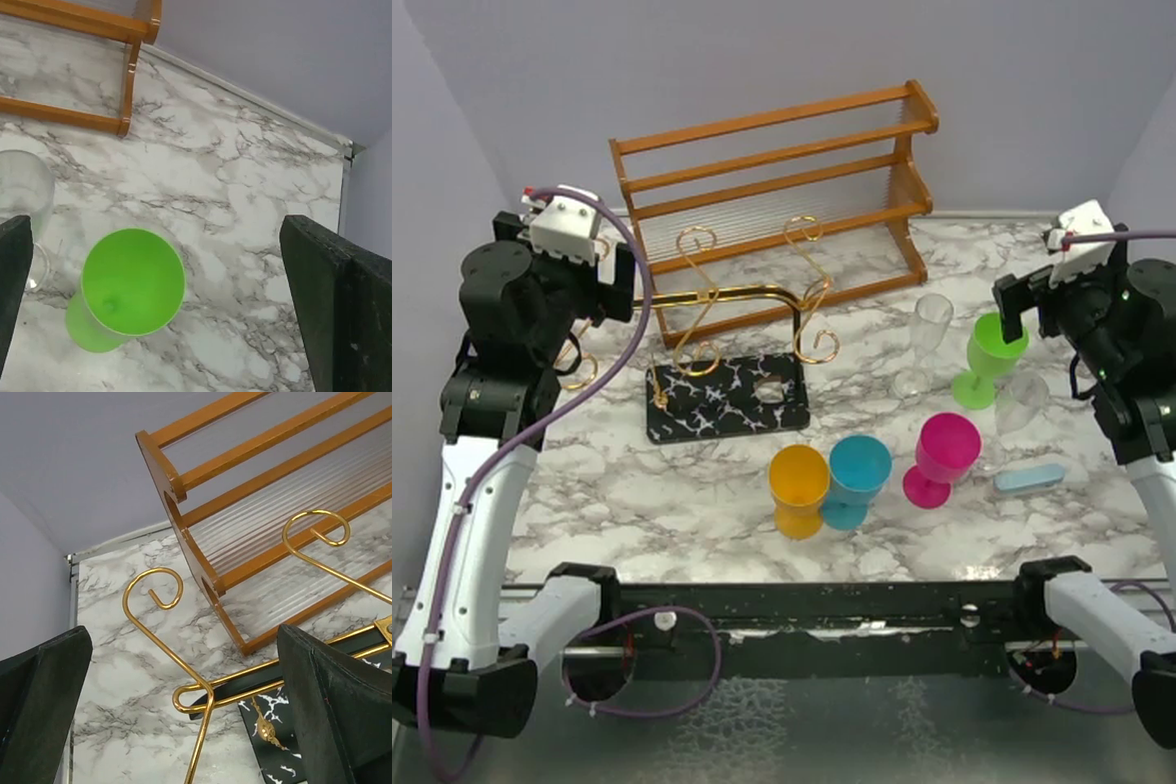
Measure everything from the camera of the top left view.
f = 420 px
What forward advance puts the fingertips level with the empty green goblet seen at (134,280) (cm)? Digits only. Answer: 8.8
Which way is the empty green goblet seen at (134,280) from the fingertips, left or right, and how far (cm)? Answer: left 3.1
